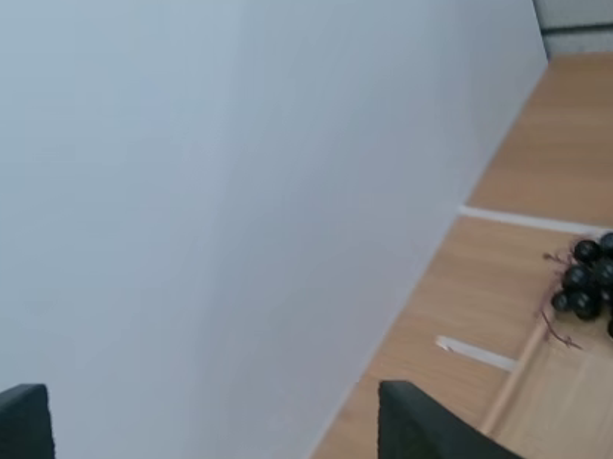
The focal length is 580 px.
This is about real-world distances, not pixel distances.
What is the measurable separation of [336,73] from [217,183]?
152 mm

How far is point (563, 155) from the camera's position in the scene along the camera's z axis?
66.9 cm

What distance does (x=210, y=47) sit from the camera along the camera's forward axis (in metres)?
0.40

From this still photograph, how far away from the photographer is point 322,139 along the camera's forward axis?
1.648ft

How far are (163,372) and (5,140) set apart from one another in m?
0.20

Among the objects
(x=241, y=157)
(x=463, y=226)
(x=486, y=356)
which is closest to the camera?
(x=241, y=157)

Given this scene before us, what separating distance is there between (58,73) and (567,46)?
0.66 m

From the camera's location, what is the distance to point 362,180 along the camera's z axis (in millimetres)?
552

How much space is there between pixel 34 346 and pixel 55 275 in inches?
1.83

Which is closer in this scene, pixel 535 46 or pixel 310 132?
pixel 310 132

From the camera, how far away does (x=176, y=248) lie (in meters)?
0.41

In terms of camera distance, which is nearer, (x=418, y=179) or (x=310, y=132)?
(x=310, y=132)

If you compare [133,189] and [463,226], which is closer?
[133,189]

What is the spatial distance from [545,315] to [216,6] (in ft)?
1.27

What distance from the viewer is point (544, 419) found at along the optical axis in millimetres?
484

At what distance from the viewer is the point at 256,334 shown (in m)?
0.49

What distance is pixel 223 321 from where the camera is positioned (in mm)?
457

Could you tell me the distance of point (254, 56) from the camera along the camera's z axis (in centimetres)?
43.3

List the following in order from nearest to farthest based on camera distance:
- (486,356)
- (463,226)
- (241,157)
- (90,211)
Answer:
1. (90,211)
2. (241,157)
3. (486,356)
4. (463,226)

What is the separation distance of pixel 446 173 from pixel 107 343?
424 mm

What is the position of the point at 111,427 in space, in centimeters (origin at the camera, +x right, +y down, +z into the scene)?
(-14.0, 14.2, 39.6)

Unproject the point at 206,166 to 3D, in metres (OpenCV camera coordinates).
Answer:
(-0.073, -0.046, 0.418)

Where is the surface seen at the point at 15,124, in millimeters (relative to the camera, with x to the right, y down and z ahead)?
(-164, -59, 317)
